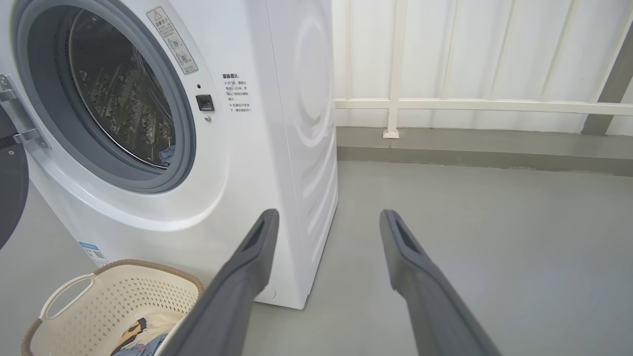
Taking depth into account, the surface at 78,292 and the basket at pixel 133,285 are 9 centimetres apart.
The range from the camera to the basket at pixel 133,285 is 56 centimetres.
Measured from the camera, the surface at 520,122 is 105 centimetres away.
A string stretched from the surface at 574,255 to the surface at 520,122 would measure 67 centimetres.
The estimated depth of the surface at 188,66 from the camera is 32 centimetres.
